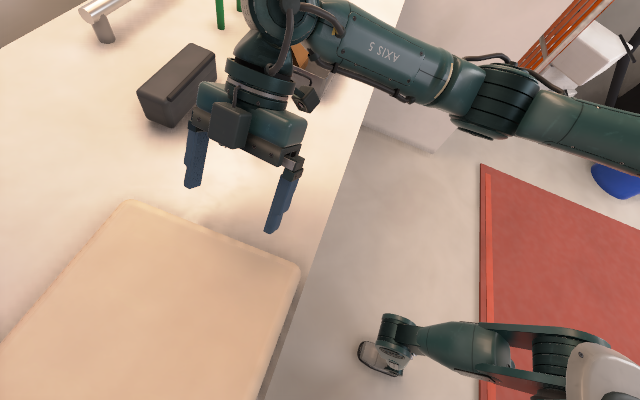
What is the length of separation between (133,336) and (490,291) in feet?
5.411

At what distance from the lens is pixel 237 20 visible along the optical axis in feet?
2.099

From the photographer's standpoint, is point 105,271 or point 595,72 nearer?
point 105,271

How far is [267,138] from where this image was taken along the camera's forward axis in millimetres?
273

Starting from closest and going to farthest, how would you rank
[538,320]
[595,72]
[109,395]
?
[109,395] < [538,320] < [595,72]

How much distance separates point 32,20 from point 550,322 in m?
2.370

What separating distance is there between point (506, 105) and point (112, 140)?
1.799 feet

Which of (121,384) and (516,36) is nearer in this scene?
(121,384)

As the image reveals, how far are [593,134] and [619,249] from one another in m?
2.320

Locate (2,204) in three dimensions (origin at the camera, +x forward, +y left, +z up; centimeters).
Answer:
(34.9, 39.5, -0.6)

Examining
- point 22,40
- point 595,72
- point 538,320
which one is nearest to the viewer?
point 22,40

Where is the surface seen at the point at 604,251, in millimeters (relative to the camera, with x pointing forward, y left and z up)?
(1817, -1845, -334)

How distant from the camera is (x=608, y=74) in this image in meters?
2.527

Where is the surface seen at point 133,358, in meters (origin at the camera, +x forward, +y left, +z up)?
(0.278, 0.185, -0.157)

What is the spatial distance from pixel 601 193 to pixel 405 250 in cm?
183.0

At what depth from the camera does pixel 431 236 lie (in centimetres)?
158.8

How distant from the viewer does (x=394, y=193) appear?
5.505 ft

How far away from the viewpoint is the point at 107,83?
0.473 m

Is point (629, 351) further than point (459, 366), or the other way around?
point (629, 351)

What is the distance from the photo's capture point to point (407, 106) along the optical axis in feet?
5.537

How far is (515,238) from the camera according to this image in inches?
66.89

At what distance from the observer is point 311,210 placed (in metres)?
0.444

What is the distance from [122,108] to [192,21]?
280mm
